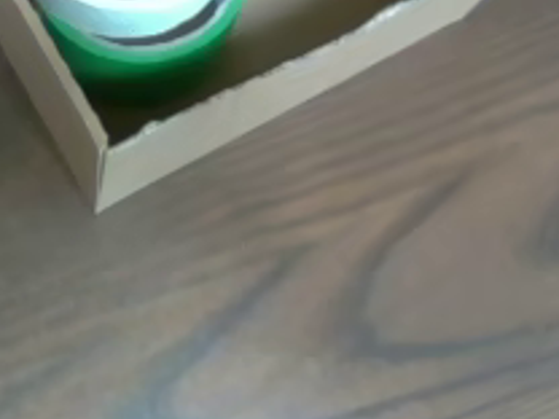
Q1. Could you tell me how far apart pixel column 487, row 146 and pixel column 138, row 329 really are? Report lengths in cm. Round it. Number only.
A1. 17

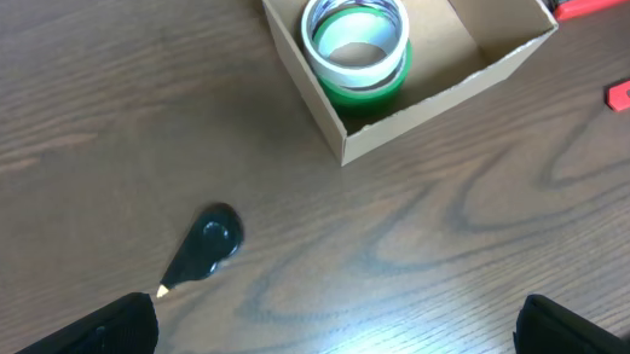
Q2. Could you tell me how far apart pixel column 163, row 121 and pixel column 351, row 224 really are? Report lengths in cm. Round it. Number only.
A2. 21

